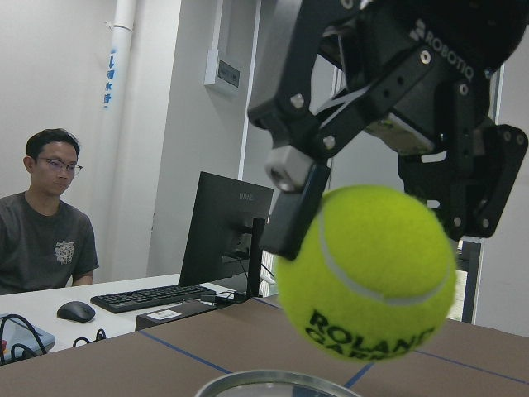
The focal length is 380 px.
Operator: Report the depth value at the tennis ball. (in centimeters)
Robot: 13 cm
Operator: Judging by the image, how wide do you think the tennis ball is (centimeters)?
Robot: 6 cm
